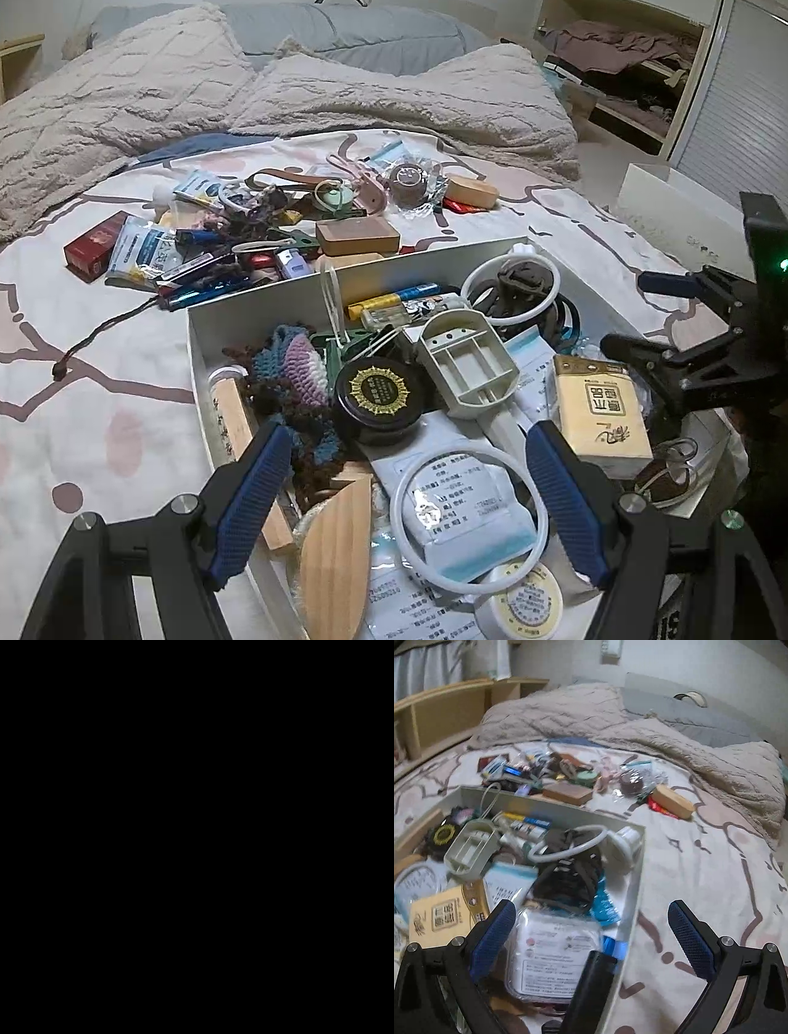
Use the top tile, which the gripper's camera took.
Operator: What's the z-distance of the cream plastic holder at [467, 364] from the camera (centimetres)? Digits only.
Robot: 22.2
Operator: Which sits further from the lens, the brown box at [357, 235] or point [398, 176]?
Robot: point [398, 176]
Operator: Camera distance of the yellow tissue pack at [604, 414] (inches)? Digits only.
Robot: 7.0
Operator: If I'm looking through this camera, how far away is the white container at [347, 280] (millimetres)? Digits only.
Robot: 276
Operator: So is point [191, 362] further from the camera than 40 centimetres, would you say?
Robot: no
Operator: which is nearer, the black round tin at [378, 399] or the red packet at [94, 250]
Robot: black round tin
